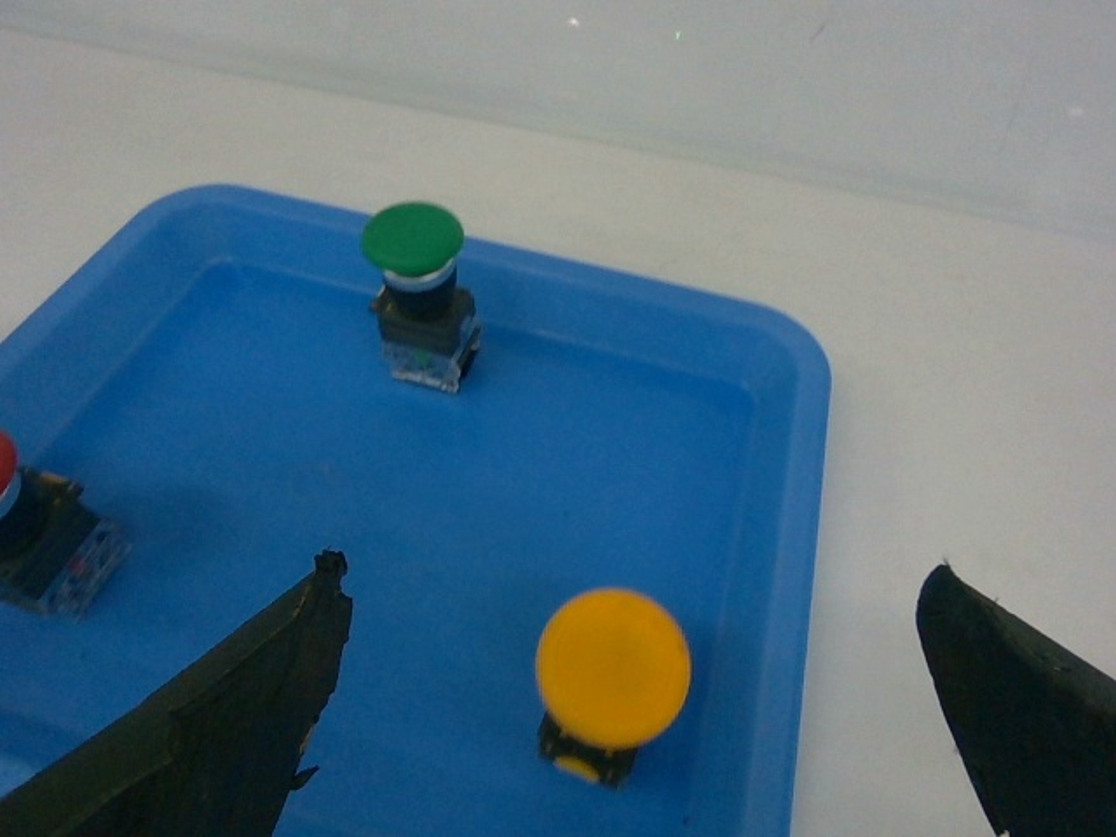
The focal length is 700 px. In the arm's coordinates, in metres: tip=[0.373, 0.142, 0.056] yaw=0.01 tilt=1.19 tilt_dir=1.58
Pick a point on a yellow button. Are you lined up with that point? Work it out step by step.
Yellow button: pixel (611, 680)
Spot straight below the gripper: (603, 743)
Offset right in the picture ≈ 0.002 m
Offset up in the picture ≈ 0.014 m
Picture right, in the arm's axes = (cos(yaw), sin(yaw)) = (cos(0.01), sin(0.01)) = (1.000, 0.010)
Picture up, in the arm's axes = (-sin(yaw), cos(yaw)) = (-0.010, 1.000)
Move = offset right * picture right + offset up * picture up = 0.002 * (1.000, 0.010) + 0.014 * (-0.010, 1.000) = (0.002, 0.014) m
Target = tip + move = (0.373, 0.142) + (0.002, 0.014) = (0.375, 0.156) m
Distance to move = sqrt(0.002^2 + 0.014^2) = 0.014 m
Lined up (within 0.02 m)? 0.014 < 0.02, so yes
